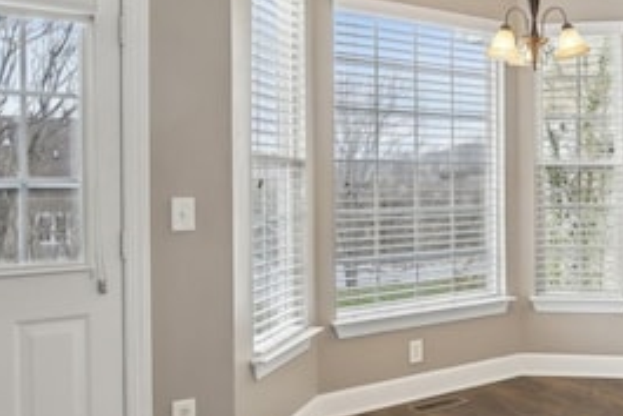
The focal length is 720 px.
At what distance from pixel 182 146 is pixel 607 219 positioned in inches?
108

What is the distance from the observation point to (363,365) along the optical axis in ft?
13.3

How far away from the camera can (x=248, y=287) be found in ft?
10.7

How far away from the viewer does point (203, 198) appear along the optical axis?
302 cm

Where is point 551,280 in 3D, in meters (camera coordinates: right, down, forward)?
(1.52, 0.47, 4.43)

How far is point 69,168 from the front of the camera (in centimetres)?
285

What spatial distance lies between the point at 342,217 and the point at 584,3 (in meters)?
2.08

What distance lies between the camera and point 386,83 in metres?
4.03

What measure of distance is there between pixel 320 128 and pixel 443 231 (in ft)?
3.23

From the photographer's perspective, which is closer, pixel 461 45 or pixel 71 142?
pixel 71 142

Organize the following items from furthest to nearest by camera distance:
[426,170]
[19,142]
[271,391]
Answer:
[426,170] → [271,391] → [19,142]

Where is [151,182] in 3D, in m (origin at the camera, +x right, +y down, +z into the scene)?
(-0.57, -0.11, 2.93)

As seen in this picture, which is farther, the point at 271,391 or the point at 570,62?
the point at 570,62

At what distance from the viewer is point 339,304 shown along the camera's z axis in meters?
3.96

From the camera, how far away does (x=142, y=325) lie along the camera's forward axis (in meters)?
2.94

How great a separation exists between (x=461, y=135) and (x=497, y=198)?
46 centimetres

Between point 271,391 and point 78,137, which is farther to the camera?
point 271,391

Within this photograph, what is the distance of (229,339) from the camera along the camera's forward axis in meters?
3.09

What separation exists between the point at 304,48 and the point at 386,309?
149cm

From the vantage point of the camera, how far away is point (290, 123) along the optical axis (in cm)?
368

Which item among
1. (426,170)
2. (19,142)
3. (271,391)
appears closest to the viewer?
(19,142)

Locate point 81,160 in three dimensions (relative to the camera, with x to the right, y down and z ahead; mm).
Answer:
(-794, -179, 2854)

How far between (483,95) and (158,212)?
222 centimetres
